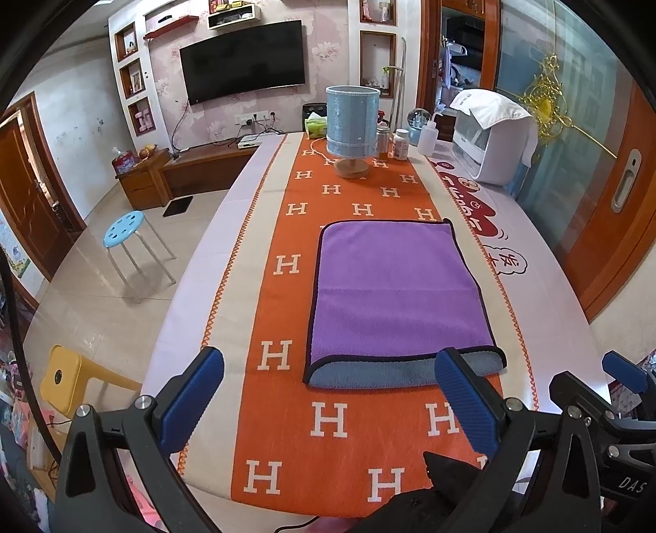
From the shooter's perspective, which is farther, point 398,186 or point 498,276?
point 398,186

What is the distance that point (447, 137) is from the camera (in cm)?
144.8

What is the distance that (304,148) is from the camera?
0.819 metres

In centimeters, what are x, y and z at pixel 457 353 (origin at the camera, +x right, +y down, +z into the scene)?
(5.8, 3.4, 9.8)

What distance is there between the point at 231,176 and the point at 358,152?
1791mm

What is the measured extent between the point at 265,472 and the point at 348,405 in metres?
0.140

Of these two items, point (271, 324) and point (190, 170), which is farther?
point (190, 170)

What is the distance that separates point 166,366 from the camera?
1.058 feet

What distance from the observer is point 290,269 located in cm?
44.5

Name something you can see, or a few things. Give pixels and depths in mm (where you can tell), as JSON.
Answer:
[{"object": "orange H-pattern runner", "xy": [328, 427], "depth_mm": 275}, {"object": "desk", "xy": [545, 287]}]

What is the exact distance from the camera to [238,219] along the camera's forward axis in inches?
21.66

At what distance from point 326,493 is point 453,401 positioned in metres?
0.246

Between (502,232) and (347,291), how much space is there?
1.441ft

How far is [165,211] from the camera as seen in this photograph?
197.2cm

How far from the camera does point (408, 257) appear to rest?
452 mm

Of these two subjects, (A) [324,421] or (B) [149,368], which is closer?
(A) [324,421]

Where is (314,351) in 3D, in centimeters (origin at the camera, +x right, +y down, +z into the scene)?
(-1.7, 10.1, 34.0)

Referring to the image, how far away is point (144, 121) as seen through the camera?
1.692 metres
